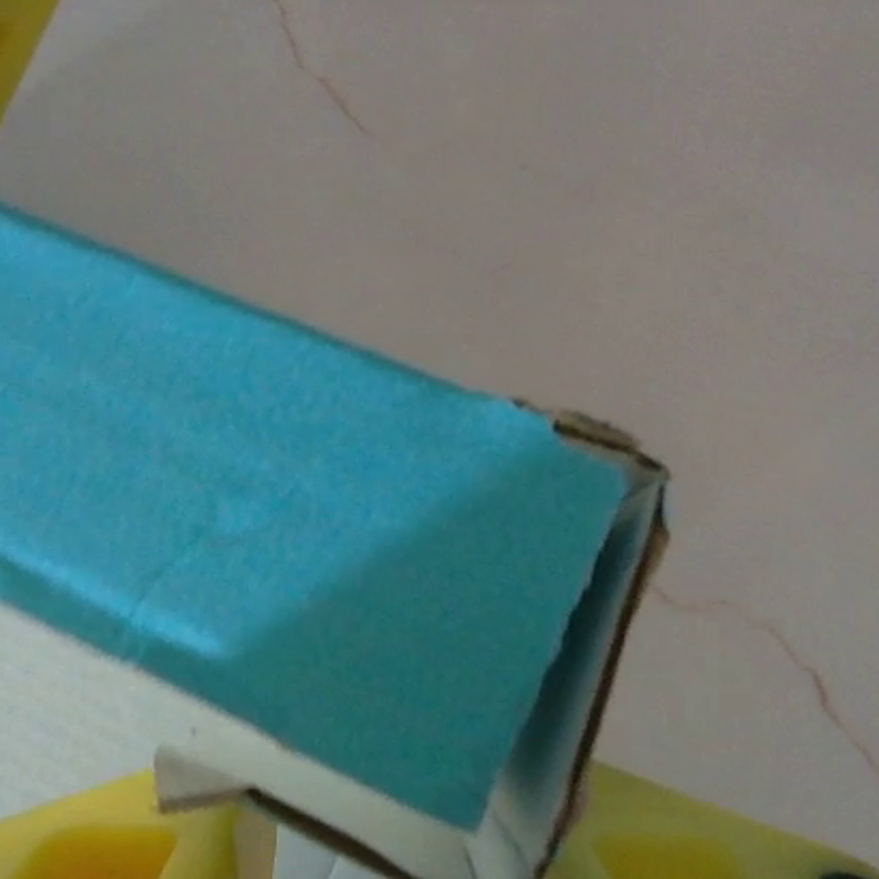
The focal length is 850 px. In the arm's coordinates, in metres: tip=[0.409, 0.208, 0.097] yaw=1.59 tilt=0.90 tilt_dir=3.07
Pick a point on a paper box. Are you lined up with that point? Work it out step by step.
Paper box: pixel (363, 571)
Spot straight below the gripper: (383, 781)
Error right in the picture ≈ -0.006 m
Error up in the picture ≈ 0.010 m
Picture right, in the arm's axes = (cos(yaw), sin(yaw)) = (cos(1.59), sin(1.59)) = (-0.019, 1.000)
Picture up, in the arm's axes = (-sin(yaw), cos(yaw)) = (-1.000, -0.019)
Move = error right × picture right + error up × picture up = -0.006 × (-0.019, 1.000) + 0.010 × (-1.000, -0.019) = (-0.010, -0.006) m
Target = tip + move = (0.409, 0.208) + (-0.010, -0.006) = (0.399, 0.202) m
Distance to move = √((-0.010)² + (-0.006)²) = 0.012 m
Lined up (within 0.02 m)? 0.012 < 0.02, so yes
